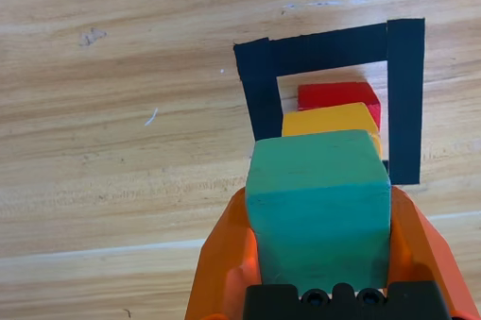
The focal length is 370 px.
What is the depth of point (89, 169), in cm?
24.4
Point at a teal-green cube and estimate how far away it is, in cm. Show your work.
Position in the image: (317, 188)
Opposite edges: (249, 217), (389, 207)
Size in the image = sqrt((389 - 249)^2 + (217 - 207)^2) = 140 px
Physical size ≈ 4.1 cm
Distance = focal length * physical size / size in the image = 370 * 4.1 / 140 = 10.8 cm
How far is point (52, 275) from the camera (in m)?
0.293
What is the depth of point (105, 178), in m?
0.247
